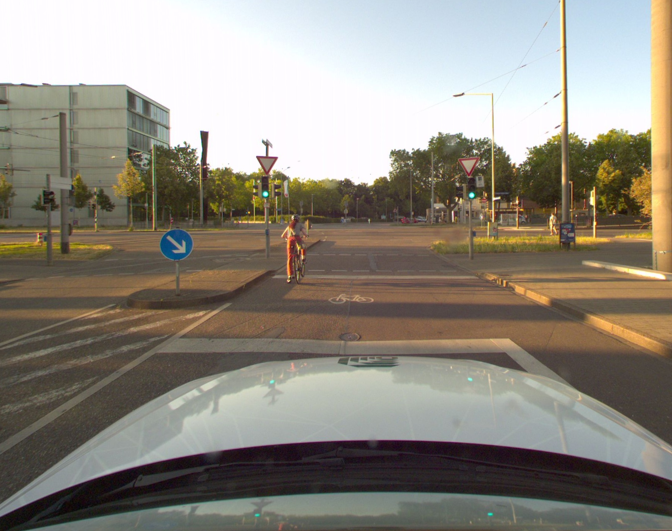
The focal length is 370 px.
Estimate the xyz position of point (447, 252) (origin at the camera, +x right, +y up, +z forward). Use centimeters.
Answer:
(504, 60, 1624)

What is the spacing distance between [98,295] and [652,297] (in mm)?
10950

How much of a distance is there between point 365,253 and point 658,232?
10317 millimetres

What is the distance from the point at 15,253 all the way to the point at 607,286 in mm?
22984

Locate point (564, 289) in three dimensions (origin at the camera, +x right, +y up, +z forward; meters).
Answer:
(4.58, -0.48, 7.12)

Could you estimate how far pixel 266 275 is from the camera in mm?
10182

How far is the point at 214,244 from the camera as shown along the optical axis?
2249 cm

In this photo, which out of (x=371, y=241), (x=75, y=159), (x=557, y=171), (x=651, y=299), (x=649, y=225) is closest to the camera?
(x=651, y=299)

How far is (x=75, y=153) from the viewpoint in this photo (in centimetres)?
7044

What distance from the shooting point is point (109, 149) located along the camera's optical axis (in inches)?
2754

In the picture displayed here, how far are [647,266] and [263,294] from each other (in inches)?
430

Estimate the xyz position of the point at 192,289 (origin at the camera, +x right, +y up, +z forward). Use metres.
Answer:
(-2.82, -0.43, 7.68)

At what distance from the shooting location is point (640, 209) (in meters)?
9.66

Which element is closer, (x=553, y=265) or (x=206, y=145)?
(x=553, y=265)

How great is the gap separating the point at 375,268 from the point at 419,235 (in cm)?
1763

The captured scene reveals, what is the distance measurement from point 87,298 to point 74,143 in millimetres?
78864

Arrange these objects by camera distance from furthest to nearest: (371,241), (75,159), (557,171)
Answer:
(75,159) > (557,171) > (371,241)

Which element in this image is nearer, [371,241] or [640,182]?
[640,182]

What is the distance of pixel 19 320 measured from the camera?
6.61 meters

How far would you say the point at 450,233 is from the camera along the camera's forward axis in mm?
30488

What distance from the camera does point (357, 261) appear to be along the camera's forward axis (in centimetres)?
1364

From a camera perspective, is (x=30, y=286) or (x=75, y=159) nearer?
(x=30, y=286)

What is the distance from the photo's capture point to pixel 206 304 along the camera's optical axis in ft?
23.3
